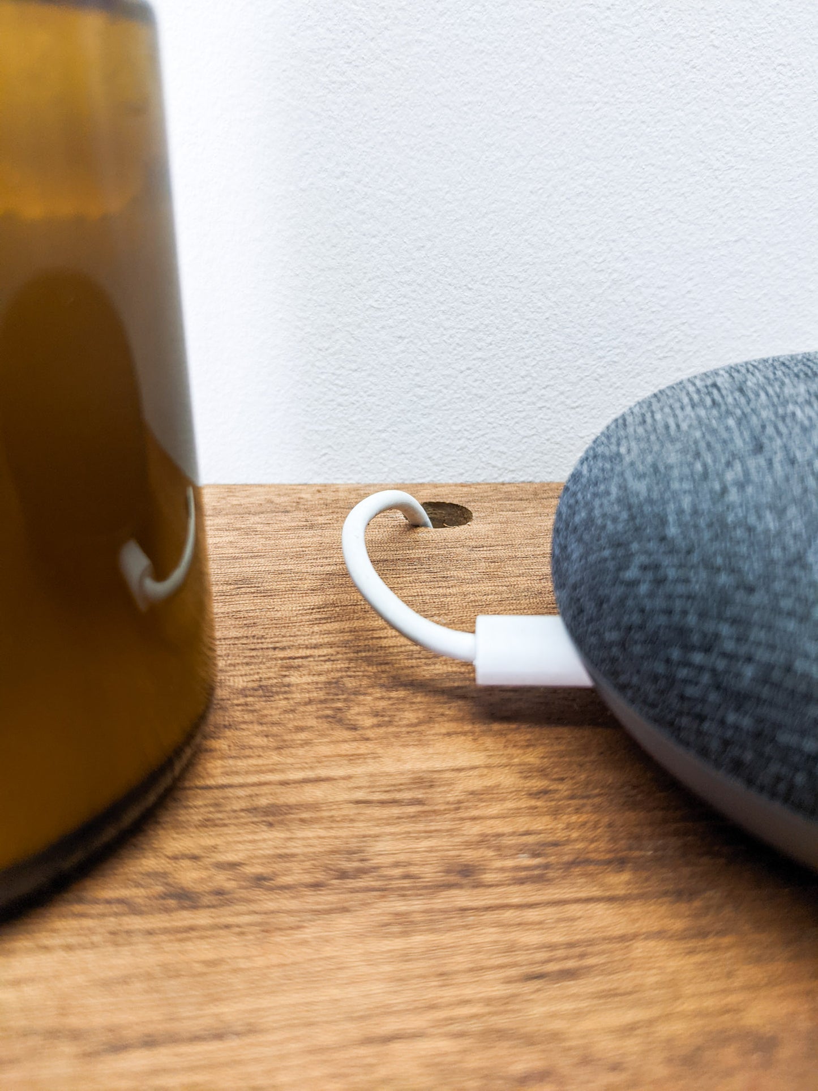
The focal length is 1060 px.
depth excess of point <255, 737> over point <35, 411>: 3.0 centimetres
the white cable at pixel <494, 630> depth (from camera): 11.6 centimetres
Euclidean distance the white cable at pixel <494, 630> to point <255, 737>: 2.8 centimetres
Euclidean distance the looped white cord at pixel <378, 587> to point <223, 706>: 2.3 centimetres
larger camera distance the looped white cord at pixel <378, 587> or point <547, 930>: the looped white cord at pixel <378, 587>
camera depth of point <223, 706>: 11.9 centimetres
